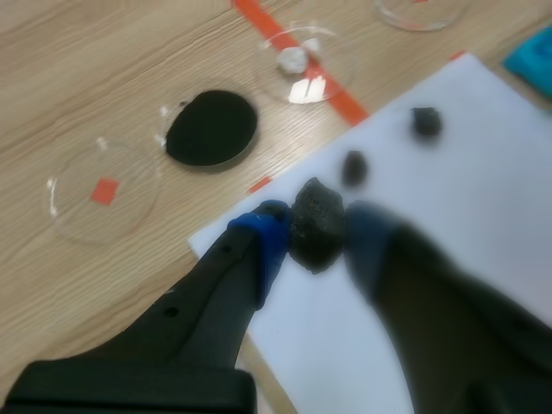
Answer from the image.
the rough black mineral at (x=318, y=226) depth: 5 inches
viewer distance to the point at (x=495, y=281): 9 inches
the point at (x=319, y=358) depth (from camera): 9 inches
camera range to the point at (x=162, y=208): 10 inches
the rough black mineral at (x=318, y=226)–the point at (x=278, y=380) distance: 5 inches
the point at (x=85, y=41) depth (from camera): 13 inches
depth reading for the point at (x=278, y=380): 8 inches
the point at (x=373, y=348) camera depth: 9 inches
